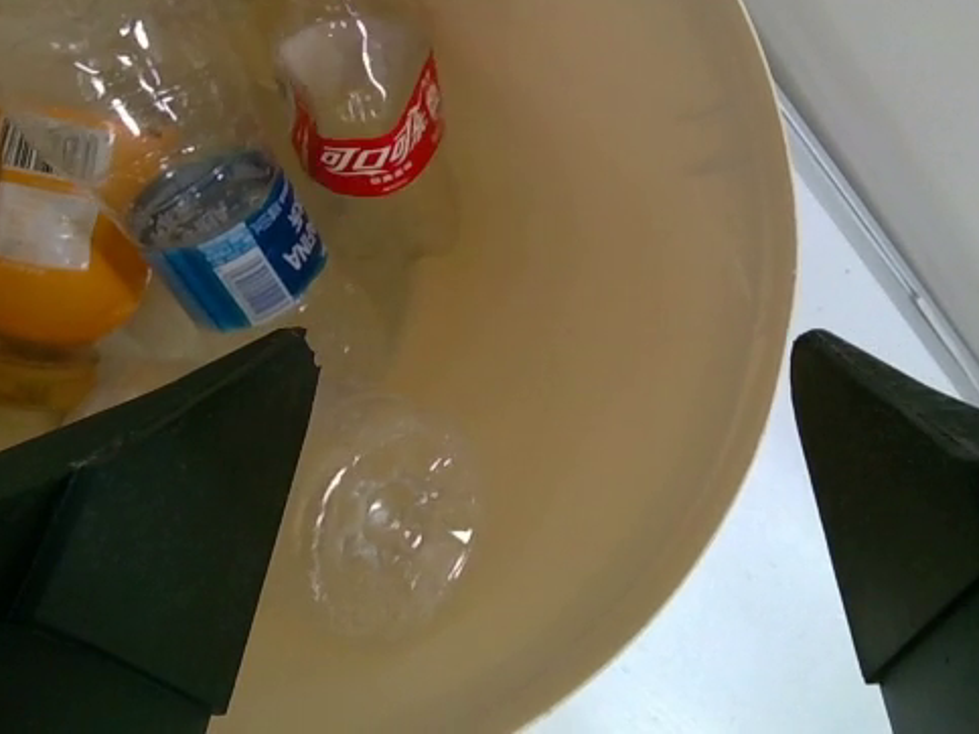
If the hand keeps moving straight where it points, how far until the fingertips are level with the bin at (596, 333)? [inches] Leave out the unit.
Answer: 2.7
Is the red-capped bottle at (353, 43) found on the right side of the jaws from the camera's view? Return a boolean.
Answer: False
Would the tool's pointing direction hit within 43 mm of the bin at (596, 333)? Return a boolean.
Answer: False
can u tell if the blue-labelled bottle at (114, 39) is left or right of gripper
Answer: left
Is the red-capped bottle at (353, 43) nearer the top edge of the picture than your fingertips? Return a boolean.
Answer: True
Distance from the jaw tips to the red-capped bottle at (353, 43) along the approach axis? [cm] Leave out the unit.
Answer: 14.2
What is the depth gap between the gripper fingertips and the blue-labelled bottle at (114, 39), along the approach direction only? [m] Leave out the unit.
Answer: 0.131
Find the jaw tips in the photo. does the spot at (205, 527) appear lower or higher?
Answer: Lower
